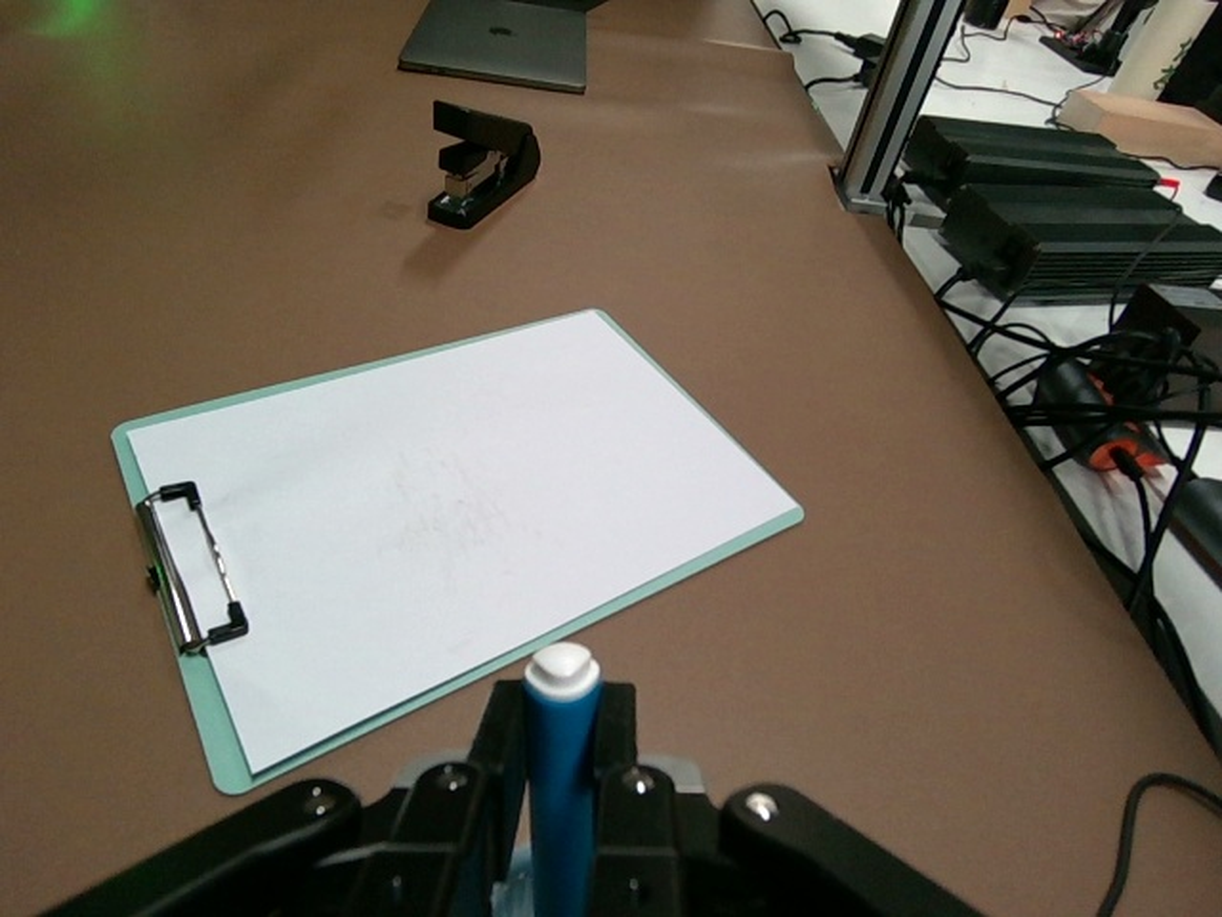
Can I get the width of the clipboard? 30.9 cm
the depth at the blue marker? 14.3 cm
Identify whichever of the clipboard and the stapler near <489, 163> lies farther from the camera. the stapler
